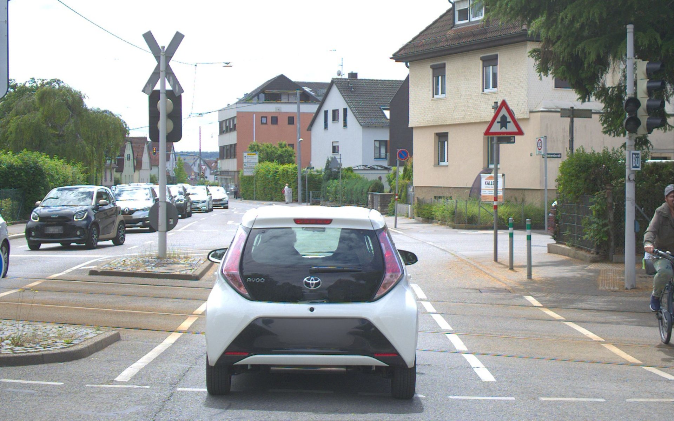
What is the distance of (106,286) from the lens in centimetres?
1899

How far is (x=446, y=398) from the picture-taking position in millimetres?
9443

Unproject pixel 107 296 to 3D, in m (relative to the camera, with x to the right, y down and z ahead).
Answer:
(-3.30, 1.31, 17.41)

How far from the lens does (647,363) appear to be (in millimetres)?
11767

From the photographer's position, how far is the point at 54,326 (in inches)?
523

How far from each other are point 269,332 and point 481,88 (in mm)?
39612

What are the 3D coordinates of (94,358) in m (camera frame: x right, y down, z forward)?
(-2.18, 1.37, 10.89)

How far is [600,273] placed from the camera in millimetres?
20556

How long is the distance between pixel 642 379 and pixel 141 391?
4.44 metres

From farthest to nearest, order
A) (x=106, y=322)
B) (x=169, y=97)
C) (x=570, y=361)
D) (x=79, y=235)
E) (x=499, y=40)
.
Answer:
(x=499, y=40), (x=79, y=235), (x=169, y=97), (x=106, y=322), (x=570, y=361)

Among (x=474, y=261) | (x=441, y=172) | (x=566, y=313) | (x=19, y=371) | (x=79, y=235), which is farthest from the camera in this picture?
(x=441, y=172)

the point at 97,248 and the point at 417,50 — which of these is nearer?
the point at 97,248

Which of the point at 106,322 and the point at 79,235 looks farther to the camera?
the point at 79,235

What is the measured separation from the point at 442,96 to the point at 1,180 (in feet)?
59.5

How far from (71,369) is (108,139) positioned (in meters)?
59.2

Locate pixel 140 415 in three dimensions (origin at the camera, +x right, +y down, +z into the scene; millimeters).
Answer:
(-1350, 1448, 8377)

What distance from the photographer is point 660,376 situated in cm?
1088

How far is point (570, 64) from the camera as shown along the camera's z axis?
24.3 m

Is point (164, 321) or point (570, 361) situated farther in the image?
point (164, 321)

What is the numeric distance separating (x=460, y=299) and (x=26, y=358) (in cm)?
862

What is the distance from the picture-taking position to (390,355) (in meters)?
8.47

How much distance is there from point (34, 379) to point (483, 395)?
11.9 feet

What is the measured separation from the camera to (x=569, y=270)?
21763 millimetres
